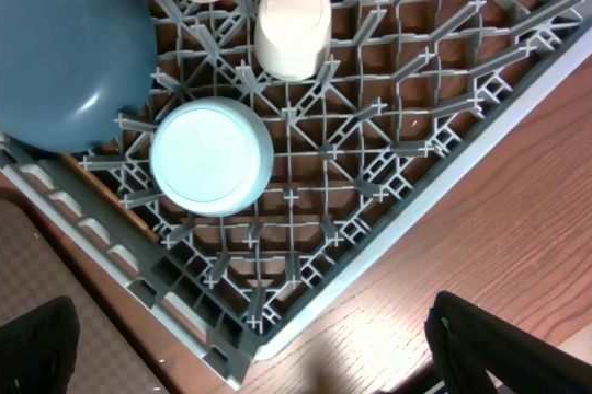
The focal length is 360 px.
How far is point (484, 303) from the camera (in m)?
0.393
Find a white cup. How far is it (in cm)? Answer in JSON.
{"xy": [292, 27], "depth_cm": 28.1}
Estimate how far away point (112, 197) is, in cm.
39.4
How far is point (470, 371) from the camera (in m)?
0.082
